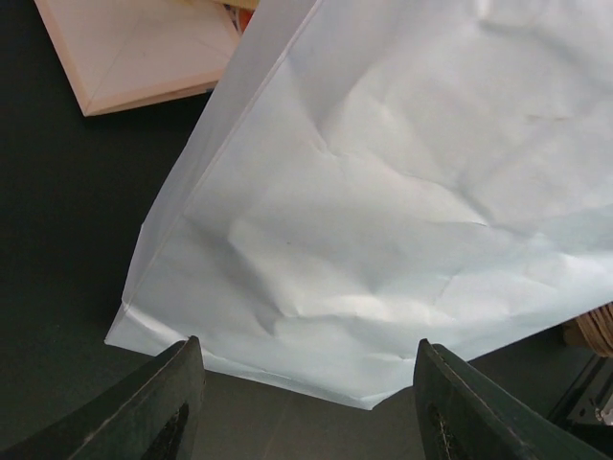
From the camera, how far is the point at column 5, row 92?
Maybe 27.1 cm.

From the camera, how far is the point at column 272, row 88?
Maybe 10.0 cm.

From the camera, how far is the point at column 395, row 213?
Maybe 12.0 cm.

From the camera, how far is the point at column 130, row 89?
Maybe 30.1 cm.

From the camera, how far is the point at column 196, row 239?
Maybe 14.0 cm.

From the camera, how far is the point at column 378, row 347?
Maybe 18.3 cm.

